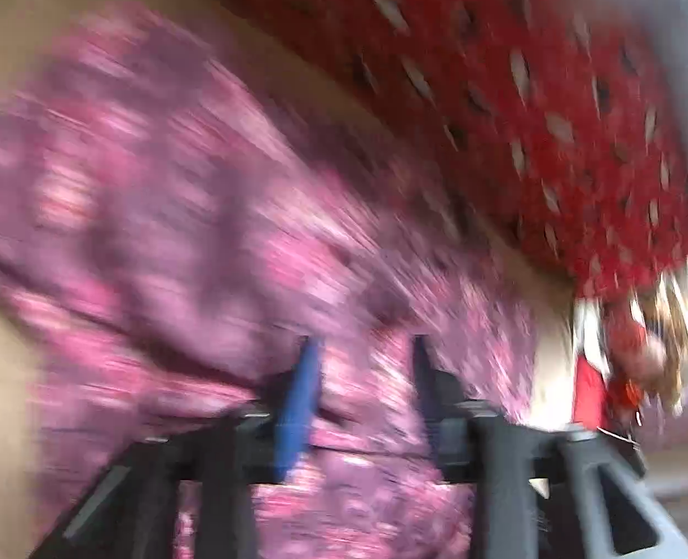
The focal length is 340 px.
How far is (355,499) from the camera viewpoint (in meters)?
0.197

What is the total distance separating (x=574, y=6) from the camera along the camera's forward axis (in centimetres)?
13.6

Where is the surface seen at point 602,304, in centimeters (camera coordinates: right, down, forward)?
(66.2, 7.7, 69.0)

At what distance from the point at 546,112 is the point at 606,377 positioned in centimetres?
78.2

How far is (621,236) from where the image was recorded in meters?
0.333

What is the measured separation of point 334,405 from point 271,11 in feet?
0.954

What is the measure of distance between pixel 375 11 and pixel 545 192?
256 mm

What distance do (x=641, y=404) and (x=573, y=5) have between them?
3.206 ft

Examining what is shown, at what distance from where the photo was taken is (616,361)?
65.0cm

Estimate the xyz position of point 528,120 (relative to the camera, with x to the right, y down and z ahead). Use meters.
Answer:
(0.162, -0.139, 0.243)

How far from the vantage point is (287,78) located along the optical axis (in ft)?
0.761

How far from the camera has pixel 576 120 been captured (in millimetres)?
223

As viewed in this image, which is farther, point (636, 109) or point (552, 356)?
point (552, 356)

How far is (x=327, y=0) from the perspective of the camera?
7.36 inches

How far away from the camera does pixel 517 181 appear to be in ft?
1.029

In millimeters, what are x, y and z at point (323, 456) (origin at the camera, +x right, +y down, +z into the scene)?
(-14, 109, 189)

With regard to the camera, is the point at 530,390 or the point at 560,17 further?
the point at 530,390

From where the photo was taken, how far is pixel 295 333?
199 millimetres

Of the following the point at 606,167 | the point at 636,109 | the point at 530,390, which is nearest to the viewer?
the point at 636,109

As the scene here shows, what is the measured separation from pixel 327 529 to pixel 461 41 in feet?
1.163

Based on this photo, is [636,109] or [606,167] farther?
[606,167]

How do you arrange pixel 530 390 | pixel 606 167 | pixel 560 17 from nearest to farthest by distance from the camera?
pixel 560 17, pixel 606 167, pixel 530 390
